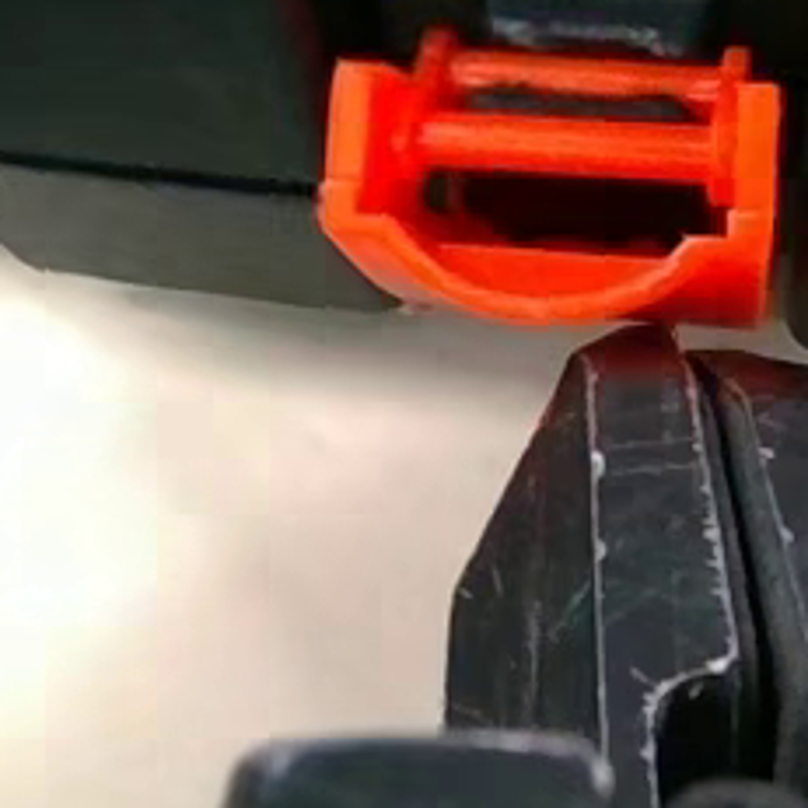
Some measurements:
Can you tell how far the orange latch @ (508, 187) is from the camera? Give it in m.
Estimated at 0.085 metres.

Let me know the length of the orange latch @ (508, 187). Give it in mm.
Roughly 25 millimetres at its longest.

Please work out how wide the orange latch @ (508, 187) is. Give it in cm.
Looks like 1.6 centimetres.

